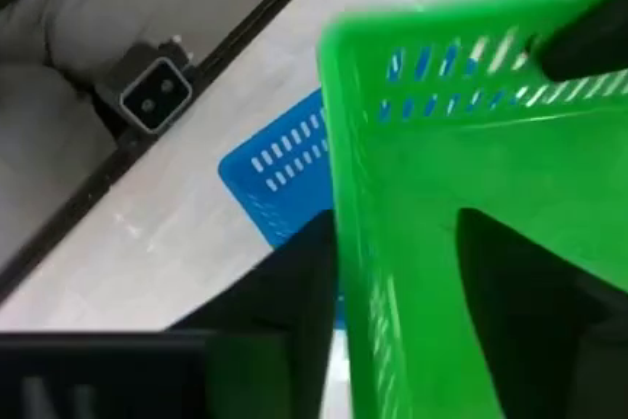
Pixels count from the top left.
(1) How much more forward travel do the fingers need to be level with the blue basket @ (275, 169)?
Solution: Close to 17.0 centimetres.
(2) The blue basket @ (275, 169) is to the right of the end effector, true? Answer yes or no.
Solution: no
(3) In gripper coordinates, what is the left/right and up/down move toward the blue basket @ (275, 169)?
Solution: It's 6.6 centimetres to the left and 5.2 centimetres down.
